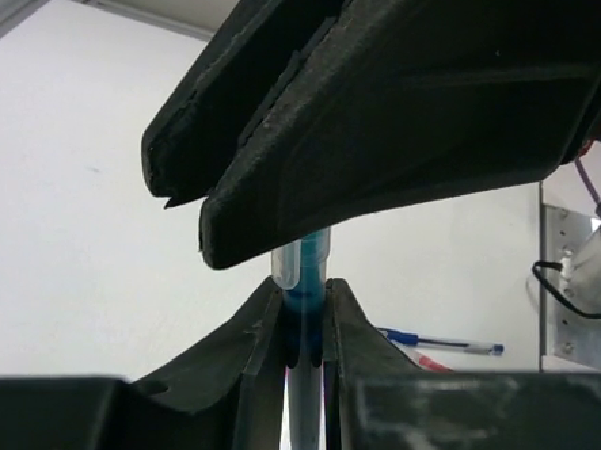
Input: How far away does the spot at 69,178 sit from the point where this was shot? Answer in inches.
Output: About 21.8 in
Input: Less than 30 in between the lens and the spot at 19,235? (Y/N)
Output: Y
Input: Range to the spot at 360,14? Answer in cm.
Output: About 7.3 cm
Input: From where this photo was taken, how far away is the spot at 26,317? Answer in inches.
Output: About 17.7 in
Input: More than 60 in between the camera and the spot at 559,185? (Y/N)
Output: N
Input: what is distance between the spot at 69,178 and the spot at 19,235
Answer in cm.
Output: About 8.2 cm
